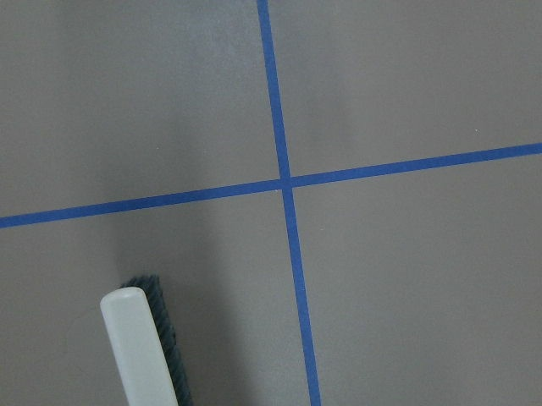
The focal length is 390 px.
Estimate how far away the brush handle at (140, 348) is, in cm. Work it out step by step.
Physical size ≈ 3.7 cm
Edges: (115, 357), (160, 343)
Size in the image = √((160 - 115)² + (357 - 343)²) = 47 px
Depth = focal length × physical size / size in the image = 390 × 3.7 / 47 = 30.7 cm
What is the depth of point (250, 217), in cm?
37.1
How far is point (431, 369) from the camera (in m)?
0.371
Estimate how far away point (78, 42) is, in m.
0.371
